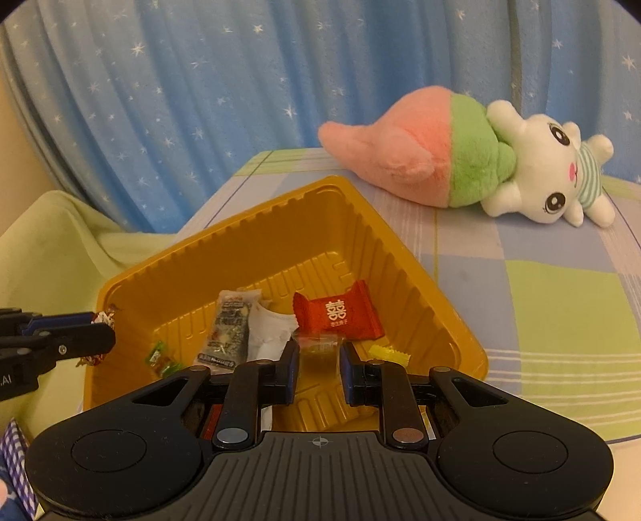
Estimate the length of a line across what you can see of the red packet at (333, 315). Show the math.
True size ≈ 6.0 cm
Edges: (298, 323), (373, 308)
Apparent size = √((373 − 298)² + (323 − 308)²) = 76 px
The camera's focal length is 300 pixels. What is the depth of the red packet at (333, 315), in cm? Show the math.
Distance = focal length × true size / apparent size = 300 × 6.0 / 76 = 23.7 cm
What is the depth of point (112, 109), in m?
0.613
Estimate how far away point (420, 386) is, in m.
0.086
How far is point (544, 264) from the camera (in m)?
0.236
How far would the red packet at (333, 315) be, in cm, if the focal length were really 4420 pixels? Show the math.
Distance = focal length × true size / apparent size = 4420 × 6.0 / 76 = 348.9 cm
